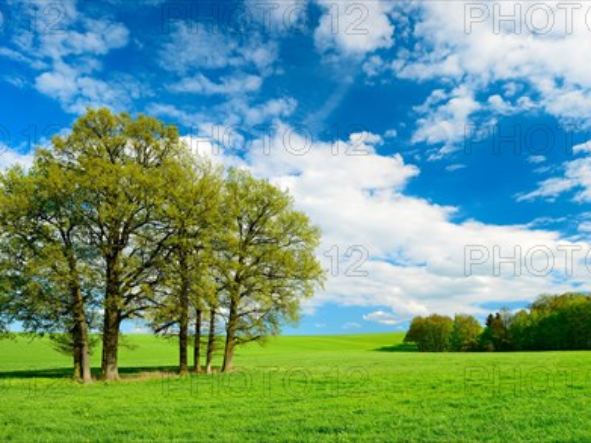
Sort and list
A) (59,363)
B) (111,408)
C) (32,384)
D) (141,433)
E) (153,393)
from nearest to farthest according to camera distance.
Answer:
(141,433) < (111,408) < (153,393) < (32,384) < (59,363)

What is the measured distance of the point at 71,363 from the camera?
210 feet

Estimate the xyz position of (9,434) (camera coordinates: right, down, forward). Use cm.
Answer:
(-766, 572, 1336)

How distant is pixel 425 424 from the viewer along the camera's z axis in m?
13.6

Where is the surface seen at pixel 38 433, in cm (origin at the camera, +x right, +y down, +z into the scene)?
(-699, 577, 1354)

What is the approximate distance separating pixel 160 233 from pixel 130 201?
282cm

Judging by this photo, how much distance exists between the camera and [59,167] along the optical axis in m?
29.4

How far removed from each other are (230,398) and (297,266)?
56.5 feet

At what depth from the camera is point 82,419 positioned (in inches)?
605

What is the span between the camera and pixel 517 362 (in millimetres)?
39909

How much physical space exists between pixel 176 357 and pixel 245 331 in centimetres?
4868

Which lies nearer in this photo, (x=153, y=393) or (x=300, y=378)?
(x=153, y=393)

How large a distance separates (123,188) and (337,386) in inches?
642

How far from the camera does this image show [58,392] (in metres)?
22.9

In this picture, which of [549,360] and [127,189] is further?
[549,360]

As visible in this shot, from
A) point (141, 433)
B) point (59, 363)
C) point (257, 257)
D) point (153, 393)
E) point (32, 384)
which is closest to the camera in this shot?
point (141, 433)

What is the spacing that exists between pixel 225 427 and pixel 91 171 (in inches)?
740

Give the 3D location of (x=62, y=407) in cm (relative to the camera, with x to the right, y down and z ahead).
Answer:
(-847, 677, 1807)

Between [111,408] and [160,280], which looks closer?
[111,408]

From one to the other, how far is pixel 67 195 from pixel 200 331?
13557 millimetres

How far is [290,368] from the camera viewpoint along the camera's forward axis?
41.0m

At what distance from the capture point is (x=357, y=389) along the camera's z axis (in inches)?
845

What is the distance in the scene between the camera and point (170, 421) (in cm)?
1460
